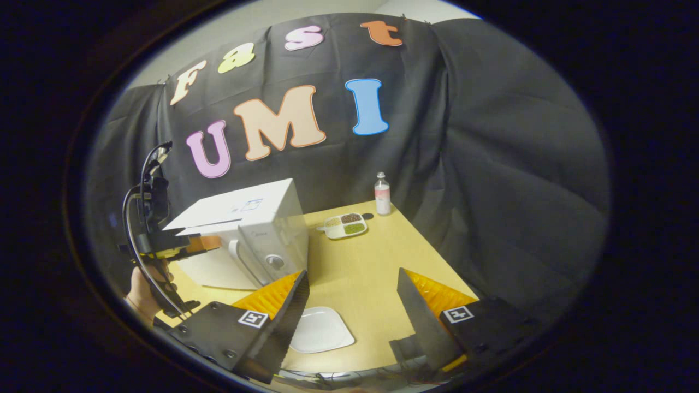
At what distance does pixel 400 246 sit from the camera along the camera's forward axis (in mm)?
495

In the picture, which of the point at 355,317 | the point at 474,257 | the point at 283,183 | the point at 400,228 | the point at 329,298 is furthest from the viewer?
the point at 474,257

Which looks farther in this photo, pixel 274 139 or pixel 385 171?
pixel 385 171

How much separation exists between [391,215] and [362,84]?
661 mm

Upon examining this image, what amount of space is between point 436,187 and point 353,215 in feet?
1.59

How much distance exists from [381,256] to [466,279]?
0.71 metres

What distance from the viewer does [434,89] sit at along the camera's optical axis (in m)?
0.61

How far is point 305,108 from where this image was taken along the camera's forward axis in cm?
61.6

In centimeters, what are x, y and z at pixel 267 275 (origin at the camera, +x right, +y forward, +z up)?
(-19.8, 35.2, -20.6)

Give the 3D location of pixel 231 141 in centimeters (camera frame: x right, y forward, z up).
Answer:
(-54.0, 61.9, 30.9)

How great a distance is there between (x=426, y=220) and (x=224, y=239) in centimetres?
93.7

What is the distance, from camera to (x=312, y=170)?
2.440ft

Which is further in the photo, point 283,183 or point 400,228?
point 400,228

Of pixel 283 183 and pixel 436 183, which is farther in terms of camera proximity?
pixel 436 183

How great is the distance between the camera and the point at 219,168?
0.66 meters

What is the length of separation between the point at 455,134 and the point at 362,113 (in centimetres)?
45.4

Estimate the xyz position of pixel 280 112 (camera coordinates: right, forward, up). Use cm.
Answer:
(-29.1, 60.3, 42.2)

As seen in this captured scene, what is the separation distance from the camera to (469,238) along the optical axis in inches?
27.75

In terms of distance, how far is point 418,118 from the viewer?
26.67 inches

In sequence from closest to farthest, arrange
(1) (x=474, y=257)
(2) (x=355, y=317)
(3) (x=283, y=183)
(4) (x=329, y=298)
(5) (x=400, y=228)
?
1. (2) (x=355, y=317)
2. (4) (x=329, y=298)
3. (3) (x=283, y=183)
4. (5) (x=400, y=228)
5. (1) (x=474, y=257)

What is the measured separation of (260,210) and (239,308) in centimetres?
30.7

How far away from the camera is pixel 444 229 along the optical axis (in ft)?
2.89

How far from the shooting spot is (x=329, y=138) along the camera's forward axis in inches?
27.32
